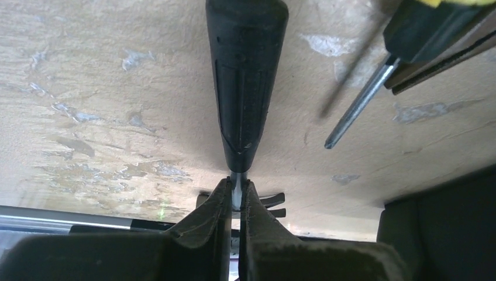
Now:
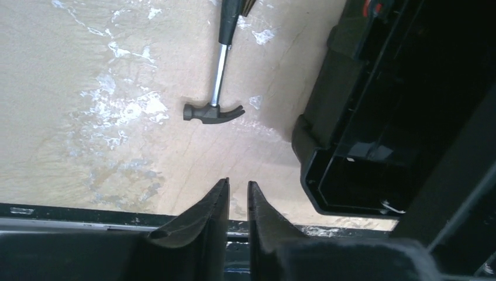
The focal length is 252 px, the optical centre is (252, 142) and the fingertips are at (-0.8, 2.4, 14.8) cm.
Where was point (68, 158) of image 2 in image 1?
[62, 193]
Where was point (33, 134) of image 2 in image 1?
[4, 176]
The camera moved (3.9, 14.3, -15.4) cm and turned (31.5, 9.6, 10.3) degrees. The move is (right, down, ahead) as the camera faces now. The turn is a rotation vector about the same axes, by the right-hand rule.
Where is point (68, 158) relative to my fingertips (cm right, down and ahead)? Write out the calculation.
Same point in image 1: (62, 193)
Lens distortion: small
Without the rotation = (62, 193) rotated by (-31.5, -9.6, -10.3) degrees = (-93, 486)
Disparity in y = 486 - 158 = 328 px
Pixels from centre = 486 - 142 = 344 px
Depth = (focal length · move down - pixels from centre · move ahead) / disparity = (252 · 14.3 - 344 · (-15.4)) / 328 = (3603.6 - (-5297.6)) / 328 = 8901.2 / 328 = 27.1 cm
Right of the camera ≈ -20.1 cm
Down from the camera ≈ 1.8 cm
Offset = (right, down, depth) - fingertips = (-20.1, 1.8, 27.1) - (-0.8, 2.4, 14.8) = (-19.3, -0.6, 12.3) cm
Between the fingers? no
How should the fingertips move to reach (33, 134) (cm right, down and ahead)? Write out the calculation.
Same point in image 1: (4, 176)
Lens distortion: small
Without the rotation = (4, 176) rotated by (-31.5, -9.6, -10.3) degrees = (-206, 481)
Disparity in y = 481 - 134 = 347 px
Pixels from centre = 481 - 142 = 339 px
Depth = (focal length · move down - pixels from centre · move ahead) / disparity = (252 · 14.3 - 339 · (-15.4)) / 347 = (3603.6 - (-5220.6)) / 347 = 8824.2 / 347 = 25.4 cm
Right of the camera ≈ -22.4 cm
Down from the camera ≈ -0.9 cm
Offset = (right, down, depth) - fingertips = (-22.4, -0.9, 25.4) - (-0.8, 2.4, 14.8) = (-21.6, -3.3, 10.6) cm
Between the fingers? no
